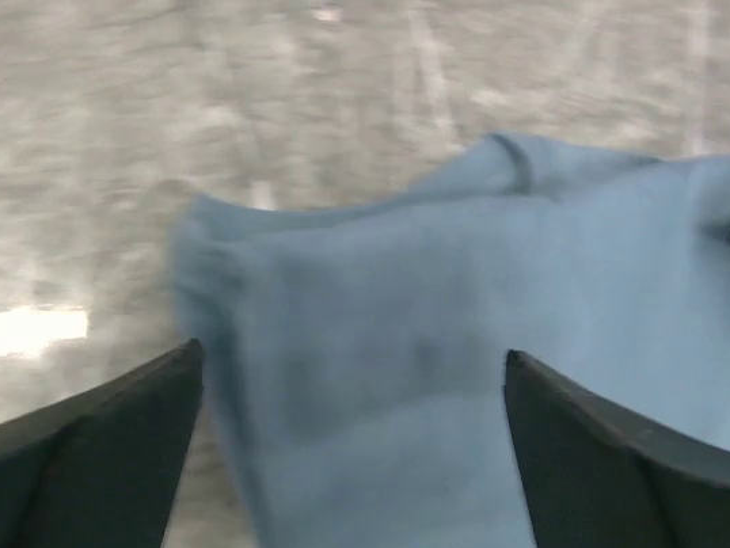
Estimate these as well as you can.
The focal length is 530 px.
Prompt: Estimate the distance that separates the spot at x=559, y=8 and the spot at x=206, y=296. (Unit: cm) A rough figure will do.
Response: 25

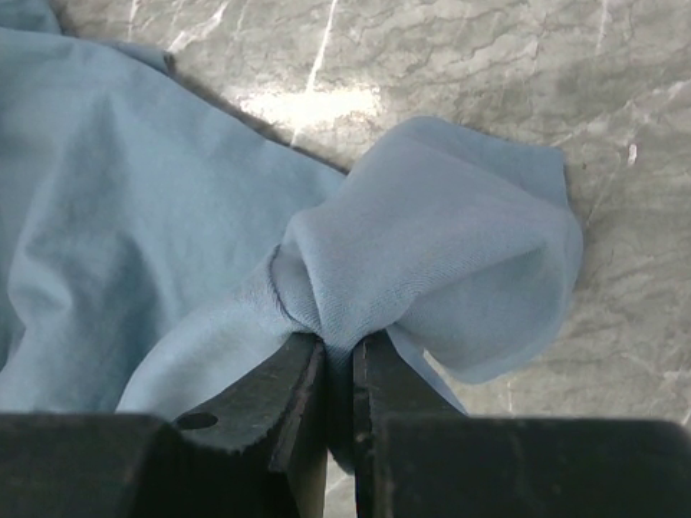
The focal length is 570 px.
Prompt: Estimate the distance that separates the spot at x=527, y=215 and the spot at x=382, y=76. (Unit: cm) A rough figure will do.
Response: 12

